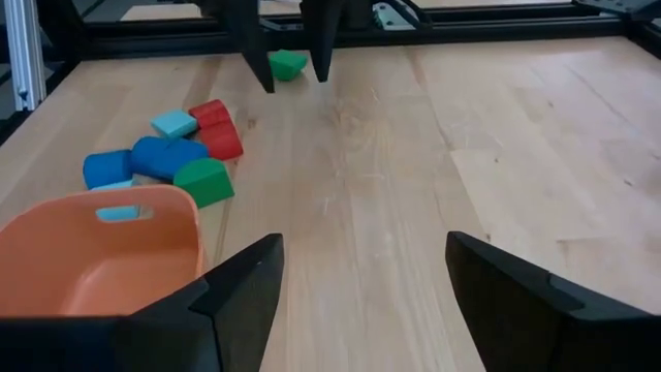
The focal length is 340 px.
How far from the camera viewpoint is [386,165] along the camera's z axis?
0.943 ft

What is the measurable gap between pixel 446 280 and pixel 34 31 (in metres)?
0.474

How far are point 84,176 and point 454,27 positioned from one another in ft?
1.445

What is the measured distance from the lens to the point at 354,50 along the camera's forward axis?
1.422 ft

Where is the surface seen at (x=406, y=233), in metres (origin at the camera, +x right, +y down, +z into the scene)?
(0.052, 0.033, 0.240)

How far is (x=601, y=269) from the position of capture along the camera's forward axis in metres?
0.218

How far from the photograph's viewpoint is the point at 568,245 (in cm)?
23.1

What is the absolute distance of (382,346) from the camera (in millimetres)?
188

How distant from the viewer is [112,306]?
20.5cm

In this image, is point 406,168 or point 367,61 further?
point 367,61

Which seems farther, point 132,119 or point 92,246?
point 132,119

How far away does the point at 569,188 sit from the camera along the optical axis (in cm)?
26.6

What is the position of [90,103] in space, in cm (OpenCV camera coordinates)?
(-26.3, -9.0, 35.9)

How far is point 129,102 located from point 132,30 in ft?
0.455

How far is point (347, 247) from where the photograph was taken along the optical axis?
233 mm

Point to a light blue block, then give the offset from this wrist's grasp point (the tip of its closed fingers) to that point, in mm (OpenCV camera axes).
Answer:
(120, 215), offset (-140, -1, 92)

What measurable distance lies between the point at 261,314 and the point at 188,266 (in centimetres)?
15.6

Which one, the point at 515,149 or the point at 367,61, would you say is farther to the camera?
the point at 367,61
